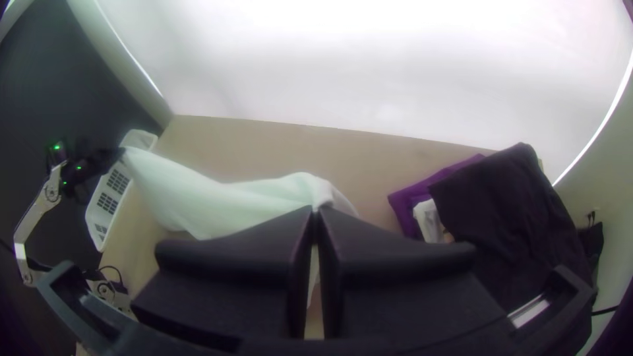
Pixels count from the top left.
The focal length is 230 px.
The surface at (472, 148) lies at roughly 40.4 centimeters from the camera.
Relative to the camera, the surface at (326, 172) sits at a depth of 46.9 centimeters.
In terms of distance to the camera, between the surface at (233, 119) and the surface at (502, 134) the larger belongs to the surface at (233, 119).
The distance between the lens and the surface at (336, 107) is 64.3 centimeters.
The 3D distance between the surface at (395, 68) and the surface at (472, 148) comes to 24.7 centimeters.
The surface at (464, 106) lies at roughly 46.2 centimeters from the camera.
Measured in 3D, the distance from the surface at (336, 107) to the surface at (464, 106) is 35.4 centimeters.
